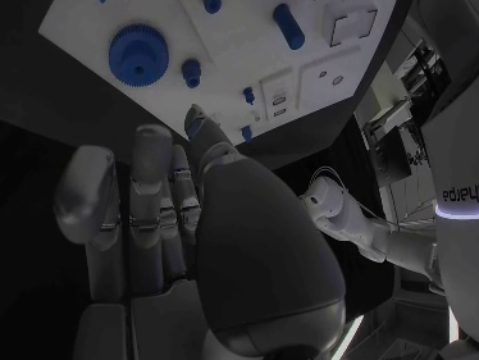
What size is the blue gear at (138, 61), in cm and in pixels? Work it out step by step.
Actual span: about 5.2 cm
Endpoints: (138, 24), (138, 86)
Span in the image = 86 - 24 = 62 px
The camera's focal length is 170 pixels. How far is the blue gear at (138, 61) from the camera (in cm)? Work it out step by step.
Distance = focal length * actual span / span in the image = 170 * 5.2 / 62 = 14.3 cm
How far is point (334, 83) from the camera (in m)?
0.260
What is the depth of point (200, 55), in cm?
17.7
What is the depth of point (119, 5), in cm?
10.3
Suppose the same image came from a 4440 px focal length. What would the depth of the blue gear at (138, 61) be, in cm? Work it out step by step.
Distance = focal length * actual span / span in the image = 4440 * 5.2 / 62 = 372.4 cm
